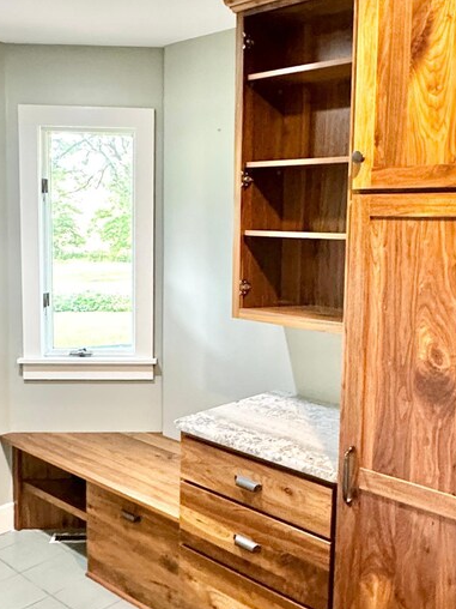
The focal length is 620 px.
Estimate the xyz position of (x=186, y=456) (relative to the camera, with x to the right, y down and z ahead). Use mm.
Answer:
(-145, 531, 2211)

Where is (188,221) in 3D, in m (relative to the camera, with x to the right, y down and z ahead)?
(-0.18, -0.39, 2.93)

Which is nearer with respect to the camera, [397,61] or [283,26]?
[397,61]

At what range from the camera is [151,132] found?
302 cm

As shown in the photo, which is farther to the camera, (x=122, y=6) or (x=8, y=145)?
(x=8, y=145)

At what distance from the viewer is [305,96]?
92.8 inches

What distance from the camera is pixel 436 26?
1440 millimetres

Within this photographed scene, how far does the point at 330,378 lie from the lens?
2.45m

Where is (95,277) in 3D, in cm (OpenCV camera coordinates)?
(-67, -14, 316)

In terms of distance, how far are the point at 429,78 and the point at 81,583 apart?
8.10 feet

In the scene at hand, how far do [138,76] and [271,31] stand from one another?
3.04 ft

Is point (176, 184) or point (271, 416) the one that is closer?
point (271, 416)

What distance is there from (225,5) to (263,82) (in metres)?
0.33

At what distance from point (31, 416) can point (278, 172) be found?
1.83 m

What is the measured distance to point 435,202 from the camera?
1.48 metres

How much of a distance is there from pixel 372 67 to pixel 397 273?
53 centimetres

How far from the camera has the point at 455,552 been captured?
1.52 meters

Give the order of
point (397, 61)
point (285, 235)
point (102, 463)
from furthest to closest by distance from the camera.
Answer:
point (102, 463) > point (285, 235) > point (397, 61)

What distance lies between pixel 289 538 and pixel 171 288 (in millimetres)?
1471

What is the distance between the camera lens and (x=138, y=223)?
307 cm

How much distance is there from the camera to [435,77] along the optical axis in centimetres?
145

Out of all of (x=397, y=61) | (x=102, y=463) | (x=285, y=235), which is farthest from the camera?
(x=102, y=463)

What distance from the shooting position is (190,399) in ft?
9.91
